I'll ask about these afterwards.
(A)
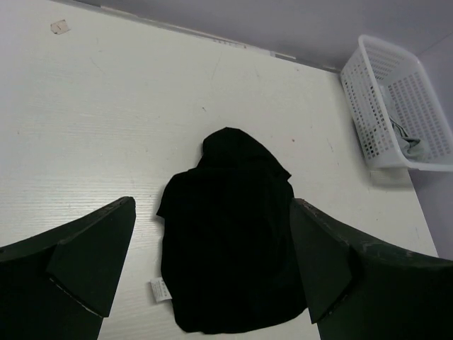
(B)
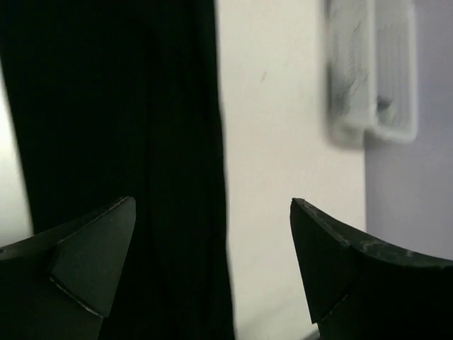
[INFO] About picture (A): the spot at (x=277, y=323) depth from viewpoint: 0.438 m.
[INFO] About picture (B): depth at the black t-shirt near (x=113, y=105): 0.293 m.
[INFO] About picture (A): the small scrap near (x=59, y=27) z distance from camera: 0.454 m.
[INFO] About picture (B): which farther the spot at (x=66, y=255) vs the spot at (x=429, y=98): The spot at (x=429, y=98).
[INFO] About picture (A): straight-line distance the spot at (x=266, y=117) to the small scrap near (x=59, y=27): 0.403 m.
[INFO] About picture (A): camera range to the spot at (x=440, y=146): 0.719 m.
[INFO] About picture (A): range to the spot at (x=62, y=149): 0.386 m.
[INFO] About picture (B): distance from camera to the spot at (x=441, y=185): 0.636 m.
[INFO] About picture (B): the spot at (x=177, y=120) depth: 0.343 m.
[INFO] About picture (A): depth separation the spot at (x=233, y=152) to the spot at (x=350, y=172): 0.159 m.
